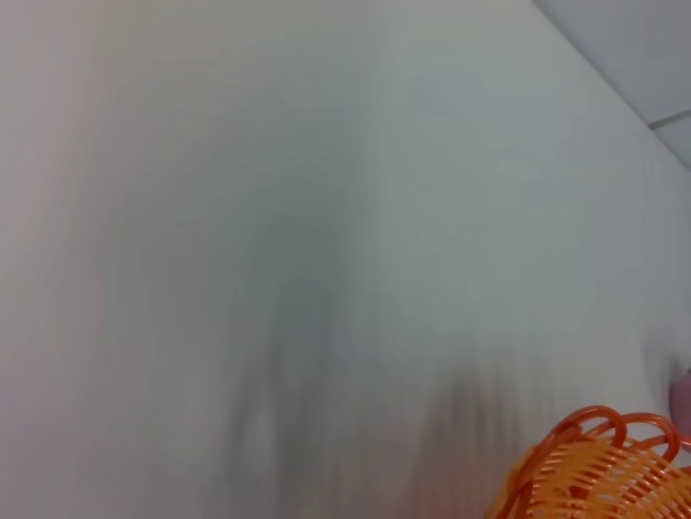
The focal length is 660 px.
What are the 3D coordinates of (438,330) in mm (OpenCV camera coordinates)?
(39, 26, 256)

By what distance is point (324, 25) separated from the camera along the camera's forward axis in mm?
251

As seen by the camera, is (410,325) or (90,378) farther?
(410,325)

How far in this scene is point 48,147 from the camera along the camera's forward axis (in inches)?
6.30

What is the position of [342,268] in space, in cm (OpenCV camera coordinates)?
(0.2, 0.2, 22.5)

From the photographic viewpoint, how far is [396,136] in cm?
26.8

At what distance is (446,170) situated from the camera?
28.8 cm

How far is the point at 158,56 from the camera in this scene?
191mm

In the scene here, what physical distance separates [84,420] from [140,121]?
8.0 cm

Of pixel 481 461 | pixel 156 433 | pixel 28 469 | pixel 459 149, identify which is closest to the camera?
pixel 28 469

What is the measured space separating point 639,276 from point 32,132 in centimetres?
37.9

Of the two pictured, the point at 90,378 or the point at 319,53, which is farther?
the point at 319,53

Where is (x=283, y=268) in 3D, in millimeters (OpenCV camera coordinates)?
(-17, 2, 205)

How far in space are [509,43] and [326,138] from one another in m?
0.18

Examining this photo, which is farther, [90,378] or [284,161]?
[284,161]

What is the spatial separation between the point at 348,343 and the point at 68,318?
0.305 feet

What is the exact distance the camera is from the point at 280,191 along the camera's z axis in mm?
212

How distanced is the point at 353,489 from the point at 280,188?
3.82 inches

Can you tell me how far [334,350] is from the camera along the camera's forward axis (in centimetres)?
21.2

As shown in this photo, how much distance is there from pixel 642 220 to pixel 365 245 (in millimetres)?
297

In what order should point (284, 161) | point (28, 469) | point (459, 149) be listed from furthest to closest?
point (459, 149) > point (284, 161) > point (28, 469)

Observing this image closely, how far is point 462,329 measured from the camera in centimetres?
26.8

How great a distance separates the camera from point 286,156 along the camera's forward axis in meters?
0.22
